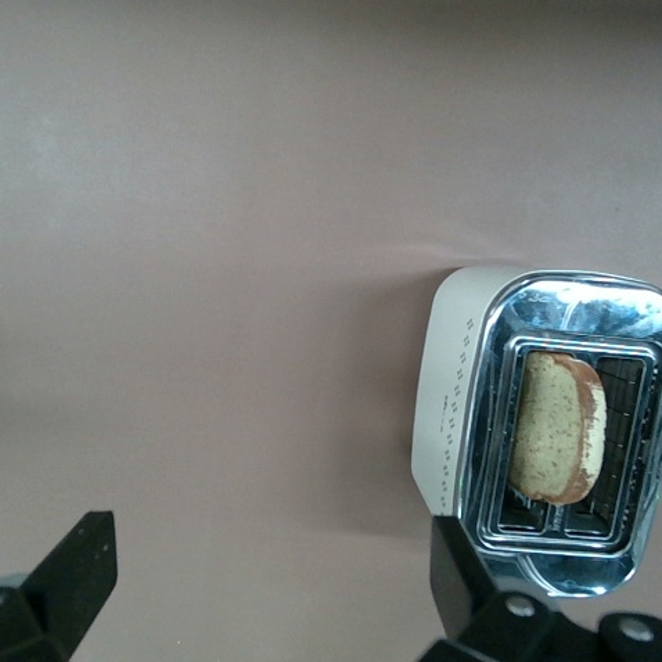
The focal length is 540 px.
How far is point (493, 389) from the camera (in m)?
0.381
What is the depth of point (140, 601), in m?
0.589
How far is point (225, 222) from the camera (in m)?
0.535
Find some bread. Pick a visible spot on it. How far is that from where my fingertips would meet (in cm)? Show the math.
Where the fingertips would meet: at (278, 526), depth ≈ 16.4 cm
Bread: at (561, 416), depth ≈ 36.3 cm
Forward = object depth - fingertip depth = 36.3 - 16.4 = 19.9 cm
Right of the fingertips ≈ 18.0 cm
Down from the fingertips ≈ -0.2 cm
Distance = √(forward² + right² + down²) = √(19.9² + 18.0² + (-0.2)²) = 26.8 cm
